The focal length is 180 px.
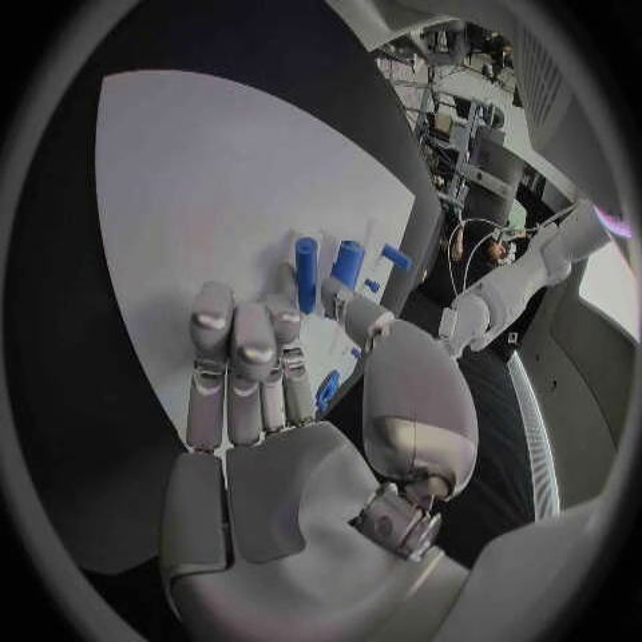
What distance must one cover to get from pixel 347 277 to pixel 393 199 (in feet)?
0.485

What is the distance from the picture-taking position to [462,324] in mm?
325

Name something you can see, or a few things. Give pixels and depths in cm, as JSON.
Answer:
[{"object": "cylinder", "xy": [306, 274], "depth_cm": 13.1}]

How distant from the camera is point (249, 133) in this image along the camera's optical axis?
72 millimetres

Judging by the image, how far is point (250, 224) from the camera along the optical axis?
0.101 m

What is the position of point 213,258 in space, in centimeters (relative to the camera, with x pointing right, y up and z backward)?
(-6.0, 2.9, -9.3)

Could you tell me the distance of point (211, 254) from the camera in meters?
0.091

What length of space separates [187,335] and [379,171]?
0.218 m

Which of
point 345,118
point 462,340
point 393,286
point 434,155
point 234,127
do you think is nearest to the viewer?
point 234,127

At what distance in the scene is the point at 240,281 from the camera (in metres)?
0.114

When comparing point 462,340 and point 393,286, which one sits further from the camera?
point 393,286

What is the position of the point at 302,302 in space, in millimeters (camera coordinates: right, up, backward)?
(-11, 11, -150)

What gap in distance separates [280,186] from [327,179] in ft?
0.144

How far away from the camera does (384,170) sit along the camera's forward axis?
0.173m

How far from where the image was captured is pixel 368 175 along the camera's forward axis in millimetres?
157

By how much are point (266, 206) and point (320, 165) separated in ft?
0.162

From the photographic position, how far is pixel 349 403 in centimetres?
102.9

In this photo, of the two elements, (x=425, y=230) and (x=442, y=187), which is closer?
(x=425, y=230)
